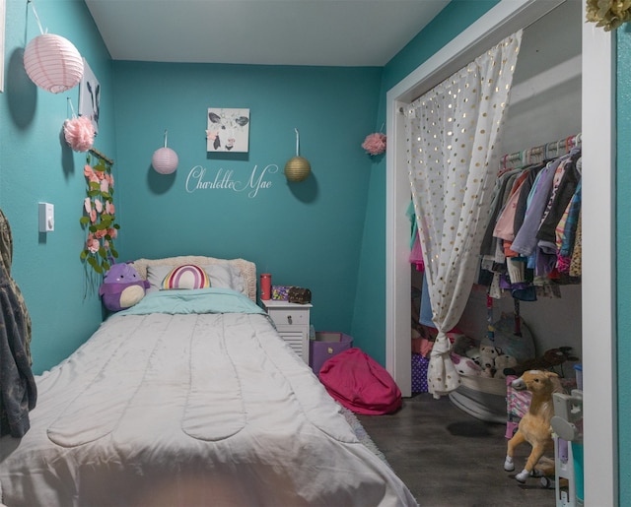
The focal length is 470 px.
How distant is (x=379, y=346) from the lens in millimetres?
3549

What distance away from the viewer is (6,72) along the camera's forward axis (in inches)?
62.7

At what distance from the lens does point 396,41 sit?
323 centimetres

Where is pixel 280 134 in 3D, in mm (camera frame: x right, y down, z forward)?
(-282, -960, 3779)

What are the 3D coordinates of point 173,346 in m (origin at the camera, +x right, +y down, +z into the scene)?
(-0.64, 0.42, 2.12)

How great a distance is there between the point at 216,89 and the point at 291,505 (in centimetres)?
322

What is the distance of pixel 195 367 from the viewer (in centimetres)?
178

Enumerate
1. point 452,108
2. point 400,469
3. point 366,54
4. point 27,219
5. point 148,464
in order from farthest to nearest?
1. point 366,54
2. point 452,108
3. point 400,469
4. point 27,219
5. point 148,464

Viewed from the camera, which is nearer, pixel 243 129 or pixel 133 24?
pixel 133 24

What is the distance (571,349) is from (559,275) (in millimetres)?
937

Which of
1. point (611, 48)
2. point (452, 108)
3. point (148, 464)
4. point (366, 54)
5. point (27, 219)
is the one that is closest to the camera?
point (148, 464)

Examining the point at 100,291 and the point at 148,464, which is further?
the point at 100,291

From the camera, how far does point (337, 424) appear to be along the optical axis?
53.4 inches

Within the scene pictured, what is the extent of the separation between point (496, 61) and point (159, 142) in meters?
2.52

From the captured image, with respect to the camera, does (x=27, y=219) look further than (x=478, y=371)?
No

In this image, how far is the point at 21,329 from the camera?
129 cm

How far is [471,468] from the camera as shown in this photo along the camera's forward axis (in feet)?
7.25

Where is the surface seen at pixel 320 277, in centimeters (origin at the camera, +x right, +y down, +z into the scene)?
(5, 20, 393)

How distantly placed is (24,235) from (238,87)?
2.35 metres

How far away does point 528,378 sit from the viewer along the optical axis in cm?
218

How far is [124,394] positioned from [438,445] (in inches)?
66.4

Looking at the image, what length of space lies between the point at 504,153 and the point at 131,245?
2910mm

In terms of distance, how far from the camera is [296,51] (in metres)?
3.43
